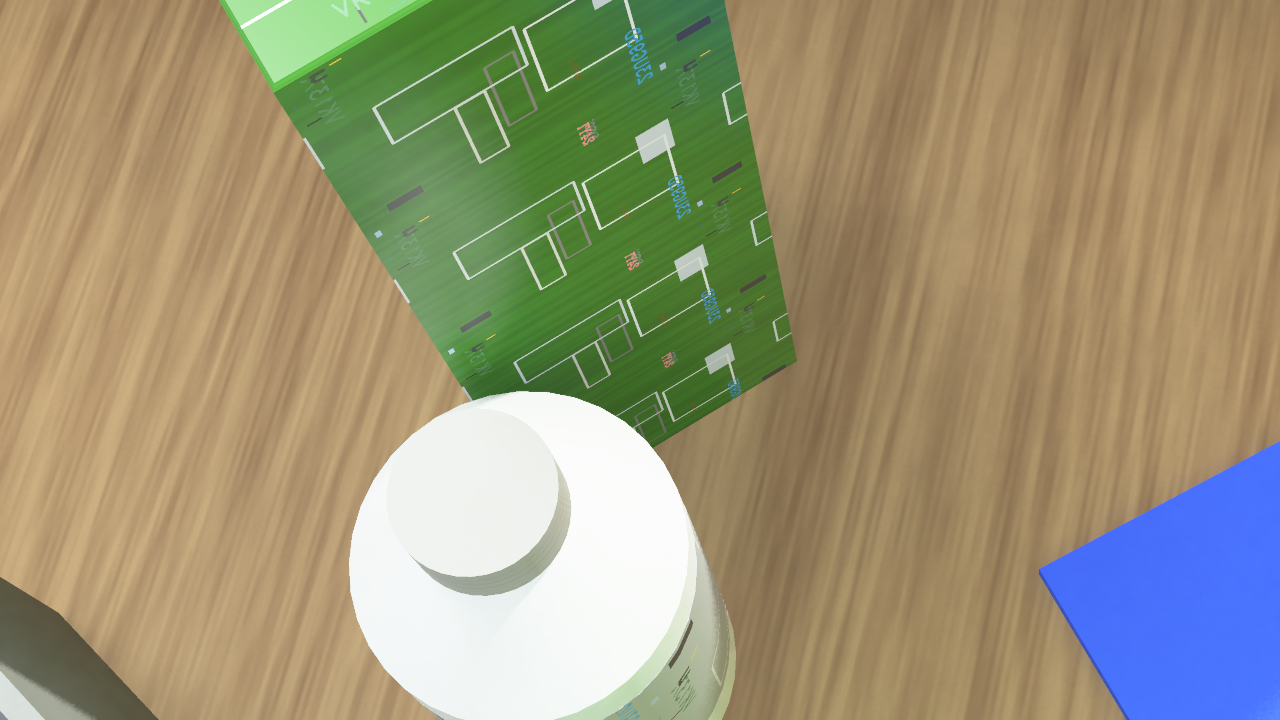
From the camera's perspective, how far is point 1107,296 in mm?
501

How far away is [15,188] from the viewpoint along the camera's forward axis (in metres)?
0.553

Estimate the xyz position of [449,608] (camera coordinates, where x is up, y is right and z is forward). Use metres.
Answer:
(-0.044, -0.034, 0.380)

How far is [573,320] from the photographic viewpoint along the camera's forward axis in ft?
1.380

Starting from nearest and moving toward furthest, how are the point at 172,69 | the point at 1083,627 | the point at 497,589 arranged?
the point at 497,589, the point at 1083,627, the point at 172,69

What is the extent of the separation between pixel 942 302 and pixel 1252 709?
0.117 metres

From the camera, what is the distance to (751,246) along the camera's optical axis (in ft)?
1.432

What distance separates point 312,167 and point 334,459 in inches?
3.10

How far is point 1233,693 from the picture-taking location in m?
0.461

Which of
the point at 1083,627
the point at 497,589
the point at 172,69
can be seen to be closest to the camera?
the point at 497,589

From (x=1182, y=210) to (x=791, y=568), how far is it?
0.414 ft

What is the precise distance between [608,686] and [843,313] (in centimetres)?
14.8

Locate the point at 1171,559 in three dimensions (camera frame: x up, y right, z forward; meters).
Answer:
(-0.044, 0.117, 0.473)

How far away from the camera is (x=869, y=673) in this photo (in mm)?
478

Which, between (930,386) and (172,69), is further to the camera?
(172,69)

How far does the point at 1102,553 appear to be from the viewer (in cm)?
47.6

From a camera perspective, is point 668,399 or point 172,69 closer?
point 668,399

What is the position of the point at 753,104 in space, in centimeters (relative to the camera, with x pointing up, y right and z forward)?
(6.3, 2.8, 53.2)

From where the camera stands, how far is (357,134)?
325 millimetres

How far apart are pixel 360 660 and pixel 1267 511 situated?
20.8 centimetres

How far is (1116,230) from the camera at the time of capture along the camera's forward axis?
1.662 feet

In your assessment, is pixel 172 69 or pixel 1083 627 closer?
pixel 1083 627

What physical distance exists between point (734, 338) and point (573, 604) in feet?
0.359
